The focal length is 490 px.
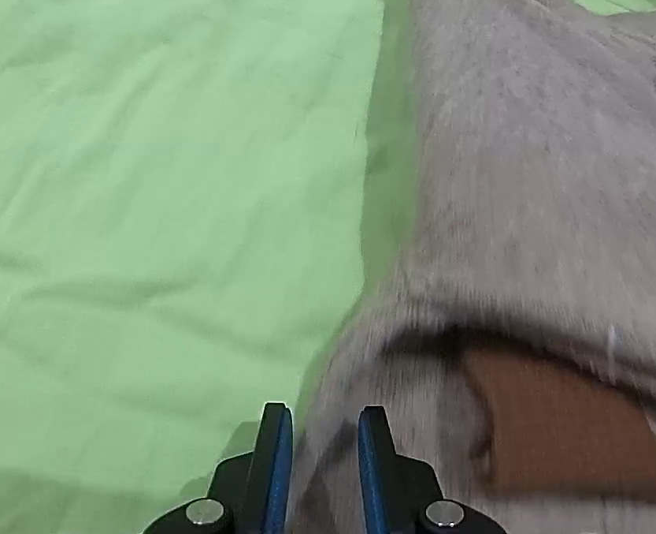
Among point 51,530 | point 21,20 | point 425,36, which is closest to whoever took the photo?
point 51,530

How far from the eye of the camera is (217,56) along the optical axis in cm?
18.2

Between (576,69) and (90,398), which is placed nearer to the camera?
(90,398)

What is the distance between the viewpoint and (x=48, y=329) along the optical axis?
0.444 ft

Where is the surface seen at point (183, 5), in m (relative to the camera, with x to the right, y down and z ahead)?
(-0.065, -0.119, 0.190)

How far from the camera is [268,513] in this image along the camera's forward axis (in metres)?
0.077

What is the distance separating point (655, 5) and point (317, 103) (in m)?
0.230

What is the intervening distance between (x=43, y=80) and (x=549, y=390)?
223 mm

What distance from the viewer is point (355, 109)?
0.178 m

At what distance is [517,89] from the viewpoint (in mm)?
148

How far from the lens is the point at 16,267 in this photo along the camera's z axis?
0.467 feet

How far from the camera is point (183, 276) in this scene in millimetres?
148

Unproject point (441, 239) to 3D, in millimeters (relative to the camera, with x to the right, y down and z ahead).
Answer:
(30, -7, 127)

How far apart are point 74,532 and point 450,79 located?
18.0 centimetres

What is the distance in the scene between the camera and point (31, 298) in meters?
0.139

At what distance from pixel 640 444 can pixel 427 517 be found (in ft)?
0.279

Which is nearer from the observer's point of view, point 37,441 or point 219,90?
point 37,441

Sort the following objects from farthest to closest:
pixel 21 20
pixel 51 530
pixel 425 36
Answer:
pixel 21 20
pixel 425 36
pixel 51 530

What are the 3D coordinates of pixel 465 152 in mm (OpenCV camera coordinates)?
(40, -34, 136)

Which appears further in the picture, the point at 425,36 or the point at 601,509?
the point at 425,36

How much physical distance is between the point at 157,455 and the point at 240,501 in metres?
0.055

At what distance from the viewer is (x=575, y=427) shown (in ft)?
0.376
